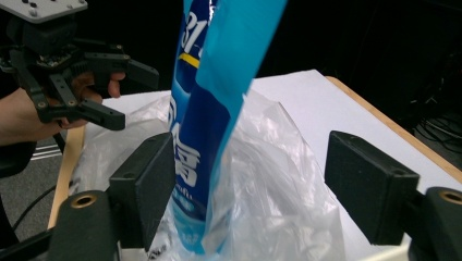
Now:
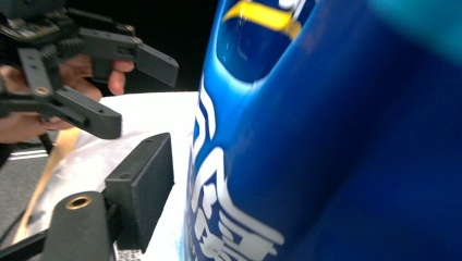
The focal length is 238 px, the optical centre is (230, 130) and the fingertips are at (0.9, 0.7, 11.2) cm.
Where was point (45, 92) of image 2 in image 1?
[73, 104]
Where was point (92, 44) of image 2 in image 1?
[94, 63]
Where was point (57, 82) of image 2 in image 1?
[75, 94]
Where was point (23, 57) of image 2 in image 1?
[54, 81]
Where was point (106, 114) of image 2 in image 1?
[114, 115]
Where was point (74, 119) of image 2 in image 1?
[94, 119]
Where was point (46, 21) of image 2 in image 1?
[62, 52]
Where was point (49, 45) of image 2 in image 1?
[66, 68]
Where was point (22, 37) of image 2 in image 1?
[50, 67]
